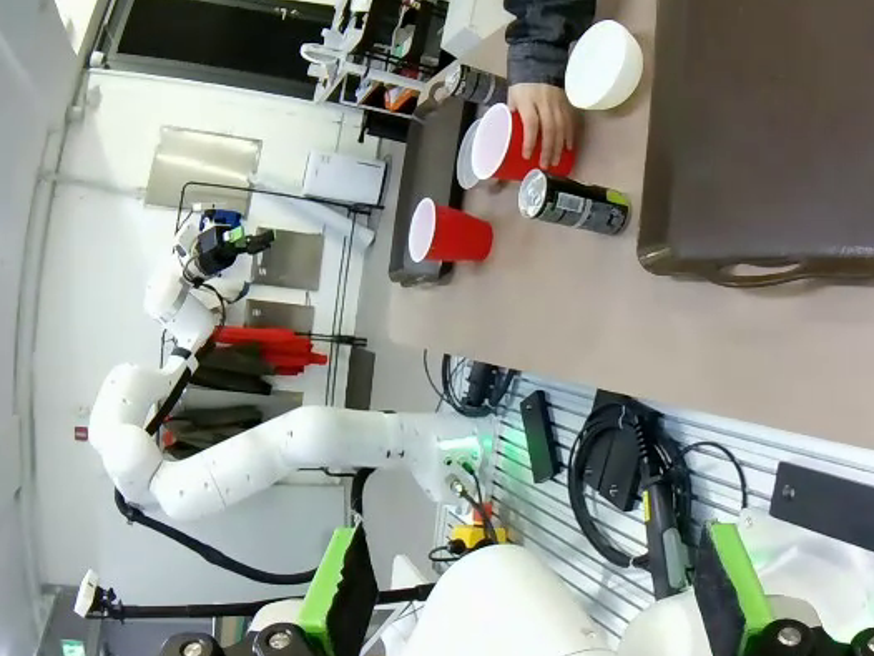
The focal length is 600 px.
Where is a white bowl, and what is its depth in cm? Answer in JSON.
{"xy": [605, 68], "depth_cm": 61.7}
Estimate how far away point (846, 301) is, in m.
0.421
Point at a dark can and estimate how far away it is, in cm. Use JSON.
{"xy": [557, 201], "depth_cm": 59.5}
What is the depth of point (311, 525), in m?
4.453
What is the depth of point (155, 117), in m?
3.558
